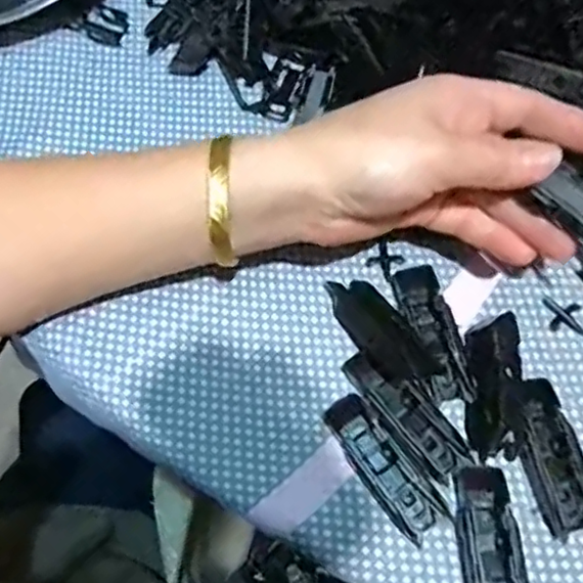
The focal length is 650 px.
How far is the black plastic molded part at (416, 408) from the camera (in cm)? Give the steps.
Edges: (357, 354), (460, 468)
Physical size ≈ 6.9 cm
Size in pixels = √((460 - 357)² + (468 - 354)²) = 154 px
Depth = focal length × physical size / size in pixels = 650 × 6.9 / 154 = 29.1 cm
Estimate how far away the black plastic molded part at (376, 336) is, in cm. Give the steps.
Edges: (335, 282), (408, 379)
Physical size ≈ 5.9 cm
Size in pixels = √((408 - 335)² + (379 - 282)²) = 121 px
Depth = focal length × physical size / size in pixels = 650 × 5.9 / 121 = 31.7 cm
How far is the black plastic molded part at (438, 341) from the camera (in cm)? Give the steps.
Edges: (414, 266), (467, 402)
Physical size ≈ 6.9 cm
Size in pixels = √((467 - 414)² + (402 - 266)²) = 146 px
Depth = focal length × physical size / size in pixels = 650 × 6.9 / 146 = 30.7 cm
